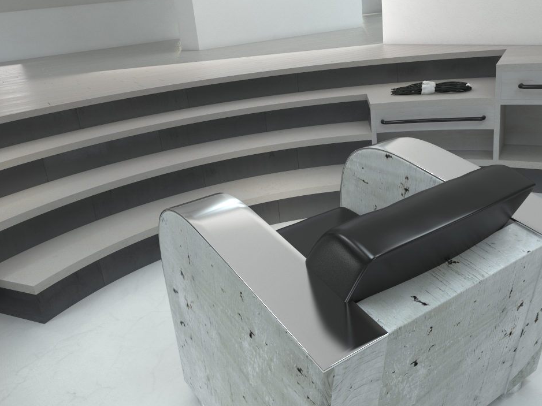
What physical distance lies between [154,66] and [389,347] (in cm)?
445

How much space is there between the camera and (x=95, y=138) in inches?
113

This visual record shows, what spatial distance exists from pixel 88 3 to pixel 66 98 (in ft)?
27.0

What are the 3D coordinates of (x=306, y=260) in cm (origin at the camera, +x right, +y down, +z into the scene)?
(7, 12, 106)

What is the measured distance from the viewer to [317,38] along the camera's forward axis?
6.13 metres

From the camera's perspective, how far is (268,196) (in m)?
2.70

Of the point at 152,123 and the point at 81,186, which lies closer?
the point at 81,186

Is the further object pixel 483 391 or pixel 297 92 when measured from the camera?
pixel 297 92

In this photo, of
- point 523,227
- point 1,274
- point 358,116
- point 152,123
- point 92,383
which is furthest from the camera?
point 358,116

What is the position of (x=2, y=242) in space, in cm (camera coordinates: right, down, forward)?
(-118, 17, 225)

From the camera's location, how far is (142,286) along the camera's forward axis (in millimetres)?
2278

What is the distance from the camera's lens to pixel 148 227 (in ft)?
8.03

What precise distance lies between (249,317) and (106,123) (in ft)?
8.28

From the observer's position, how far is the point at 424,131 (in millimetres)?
3098

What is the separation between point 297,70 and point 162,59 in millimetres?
2649

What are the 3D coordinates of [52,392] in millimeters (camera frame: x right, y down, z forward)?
(-707, 613, 1679)

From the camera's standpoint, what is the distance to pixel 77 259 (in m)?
2.20

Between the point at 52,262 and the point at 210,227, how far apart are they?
1324 mm

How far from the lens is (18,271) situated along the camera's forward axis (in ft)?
7.06

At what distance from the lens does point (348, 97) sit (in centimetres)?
326

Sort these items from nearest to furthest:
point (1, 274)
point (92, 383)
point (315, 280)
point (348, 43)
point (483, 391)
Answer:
point (315, 280), point (483, 391), point (92, 383), point (1, 274), point (348, 43)

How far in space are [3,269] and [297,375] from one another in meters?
1.73

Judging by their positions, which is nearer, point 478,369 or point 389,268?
point 389,268
